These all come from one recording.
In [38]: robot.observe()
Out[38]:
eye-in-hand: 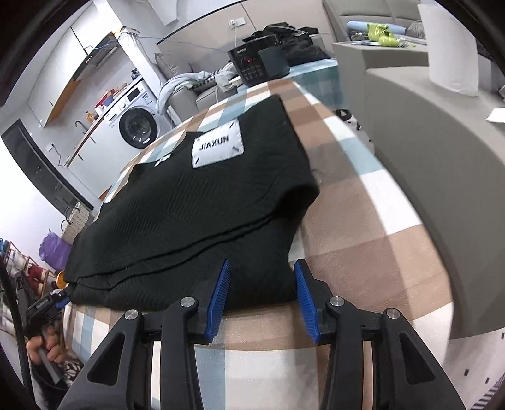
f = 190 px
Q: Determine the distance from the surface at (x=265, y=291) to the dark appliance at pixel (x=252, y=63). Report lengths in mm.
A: 1014mm
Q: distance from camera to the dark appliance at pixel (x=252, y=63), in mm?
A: 728mm
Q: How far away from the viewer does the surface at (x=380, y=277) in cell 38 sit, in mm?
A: 109mm
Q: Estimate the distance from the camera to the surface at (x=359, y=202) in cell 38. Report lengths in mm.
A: 149mm
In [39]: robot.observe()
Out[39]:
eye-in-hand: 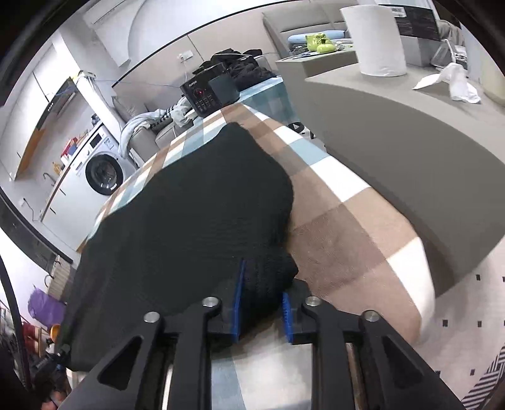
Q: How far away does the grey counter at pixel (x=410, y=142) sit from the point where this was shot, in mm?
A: 154mm
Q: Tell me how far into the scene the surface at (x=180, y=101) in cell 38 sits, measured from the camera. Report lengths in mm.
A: 1371mm
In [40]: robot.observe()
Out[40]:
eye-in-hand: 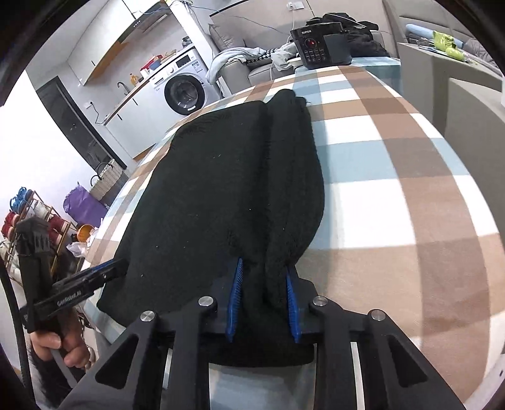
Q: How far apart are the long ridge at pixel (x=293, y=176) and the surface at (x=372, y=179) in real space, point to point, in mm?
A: 72mm
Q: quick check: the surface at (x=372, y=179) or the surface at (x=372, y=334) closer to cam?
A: The surface at (x=372, y=334)
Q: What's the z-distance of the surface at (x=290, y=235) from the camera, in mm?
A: 134mm
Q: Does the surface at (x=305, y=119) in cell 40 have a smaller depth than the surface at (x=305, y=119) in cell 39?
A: Yes
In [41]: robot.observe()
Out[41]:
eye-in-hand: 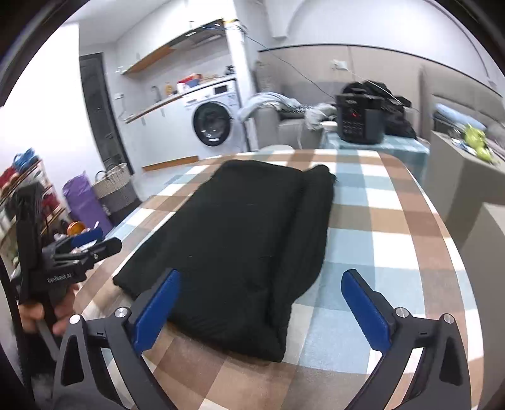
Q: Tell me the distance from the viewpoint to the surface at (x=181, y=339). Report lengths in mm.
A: 168mm
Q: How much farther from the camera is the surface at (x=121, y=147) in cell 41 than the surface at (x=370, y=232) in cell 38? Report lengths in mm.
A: 2187mm
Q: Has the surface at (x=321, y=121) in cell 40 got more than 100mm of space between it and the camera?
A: Yes
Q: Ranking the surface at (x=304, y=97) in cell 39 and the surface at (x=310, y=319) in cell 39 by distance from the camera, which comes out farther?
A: The surface at (x=304, y=97) in cell 39
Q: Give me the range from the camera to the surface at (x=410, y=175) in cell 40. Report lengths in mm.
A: 130mm
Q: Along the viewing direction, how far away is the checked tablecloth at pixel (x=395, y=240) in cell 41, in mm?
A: 221mm
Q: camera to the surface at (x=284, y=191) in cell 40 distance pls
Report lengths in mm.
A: 155mm
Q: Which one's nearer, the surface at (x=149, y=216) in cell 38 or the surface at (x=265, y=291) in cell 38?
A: The surface at (x=265, y=291) in cell 38
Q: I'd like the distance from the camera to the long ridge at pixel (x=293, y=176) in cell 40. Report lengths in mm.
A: 161mm
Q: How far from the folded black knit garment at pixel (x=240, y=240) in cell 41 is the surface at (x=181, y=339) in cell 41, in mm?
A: 149mm
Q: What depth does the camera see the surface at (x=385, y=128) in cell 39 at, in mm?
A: 179mm
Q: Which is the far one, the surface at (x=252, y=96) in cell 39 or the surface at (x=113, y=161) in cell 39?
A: The surface at (x=113, y=161) in cell 39
